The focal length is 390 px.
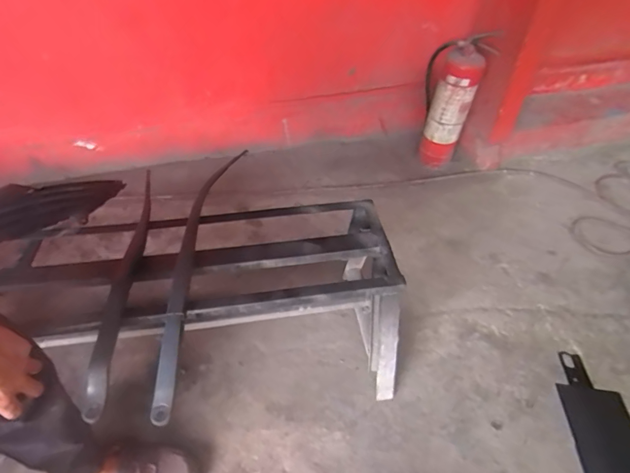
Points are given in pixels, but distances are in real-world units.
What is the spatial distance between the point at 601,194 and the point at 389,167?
85.3 centimetres

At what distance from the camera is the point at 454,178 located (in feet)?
4.87

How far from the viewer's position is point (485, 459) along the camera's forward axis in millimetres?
893

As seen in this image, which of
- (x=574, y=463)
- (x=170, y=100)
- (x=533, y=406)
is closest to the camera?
(x=574, y=463)

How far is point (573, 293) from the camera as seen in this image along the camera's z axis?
1174 mm

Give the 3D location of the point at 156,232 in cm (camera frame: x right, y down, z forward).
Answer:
(-52.1, -1.3, 128.8)

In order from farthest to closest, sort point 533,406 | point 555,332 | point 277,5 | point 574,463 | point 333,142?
point 333,142, point 277,5, point 555,332, point 533,406, point 574,463

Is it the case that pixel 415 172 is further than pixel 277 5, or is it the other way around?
pixel 415 172

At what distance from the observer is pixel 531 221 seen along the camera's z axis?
1.37m

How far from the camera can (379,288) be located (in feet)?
2.54

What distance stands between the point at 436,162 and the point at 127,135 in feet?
3.78

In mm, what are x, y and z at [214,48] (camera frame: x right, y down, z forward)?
(-336, -629, 1310)

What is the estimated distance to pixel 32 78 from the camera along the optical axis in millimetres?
1183

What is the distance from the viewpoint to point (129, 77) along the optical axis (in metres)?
1.28

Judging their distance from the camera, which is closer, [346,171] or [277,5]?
[277,5]

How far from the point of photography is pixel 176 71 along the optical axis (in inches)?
52.16

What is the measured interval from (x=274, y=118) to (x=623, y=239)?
128.7cm

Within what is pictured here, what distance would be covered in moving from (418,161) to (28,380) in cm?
137.0

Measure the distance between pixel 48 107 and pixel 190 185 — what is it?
493 millimetres

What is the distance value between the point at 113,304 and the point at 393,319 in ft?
1.83

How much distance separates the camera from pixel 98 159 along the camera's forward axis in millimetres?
1436

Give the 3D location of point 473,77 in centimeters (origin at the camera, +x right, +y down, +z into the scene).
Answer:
(51.2, -51.4, 126.1)

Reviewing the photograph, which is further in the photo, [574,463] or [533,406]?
[533,406]
